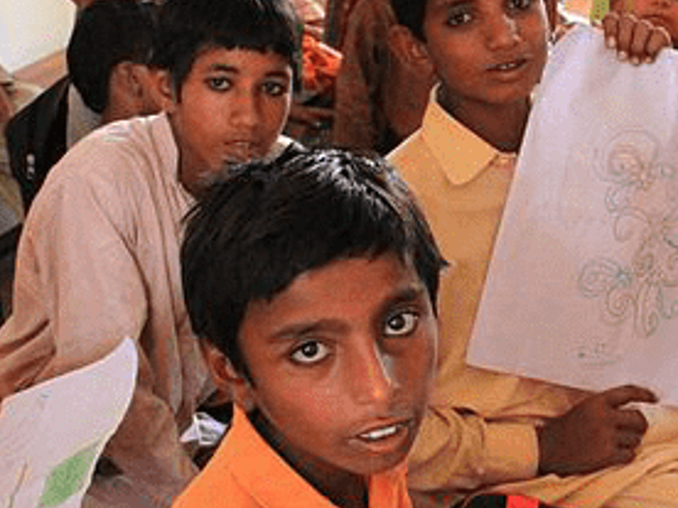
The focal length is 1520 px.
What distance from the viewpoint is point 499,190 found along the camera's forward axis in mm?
2138

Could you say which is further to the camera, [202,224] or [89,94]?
[89,94]

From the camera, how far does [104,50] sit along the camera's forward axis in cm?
300

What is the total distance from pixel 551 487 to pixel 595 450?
0.08m

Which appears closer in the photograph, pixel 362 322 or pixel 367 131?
pixel 362 322

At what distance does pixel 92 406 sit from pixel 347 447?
12.6 inches

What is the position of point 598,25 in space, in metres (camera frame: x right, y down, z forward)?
(0.37, -0.33, 2.15)

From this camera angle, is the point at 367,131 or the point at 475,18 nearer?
the point at 475,18

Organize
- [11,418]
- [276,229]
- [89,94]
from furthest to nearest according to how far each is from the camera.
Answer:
[89,94] > [11,418] > [276,229]

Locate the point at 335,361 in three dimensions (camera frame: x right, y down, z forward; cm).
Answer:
(0, 10, 141)

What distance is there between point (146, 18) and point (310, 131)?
4.35 feet

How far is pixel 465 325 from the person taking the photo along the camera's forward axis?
2100 mm

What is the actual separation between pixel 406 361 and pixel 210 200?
0.25 meters

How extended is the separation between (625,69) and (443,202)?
319mm

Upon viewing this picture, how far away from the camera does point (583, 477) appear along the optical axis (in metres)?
2.02

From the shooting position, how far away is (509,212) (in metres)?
2.07

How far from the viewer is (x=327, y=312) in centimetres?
140

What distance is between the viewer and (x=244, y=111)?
2.21m

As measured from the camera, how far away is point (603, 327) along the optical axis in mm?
2107

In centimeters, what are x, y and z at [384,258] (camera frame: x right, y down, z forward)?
(4, 0, 142)

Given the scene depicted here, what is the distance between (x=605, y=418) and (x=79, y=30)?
4.99 ft

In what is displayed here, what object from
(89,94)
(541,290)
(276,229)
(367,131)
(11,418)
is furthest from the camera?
(367,131)

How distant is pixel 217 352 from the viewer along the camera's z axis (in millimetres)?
1478
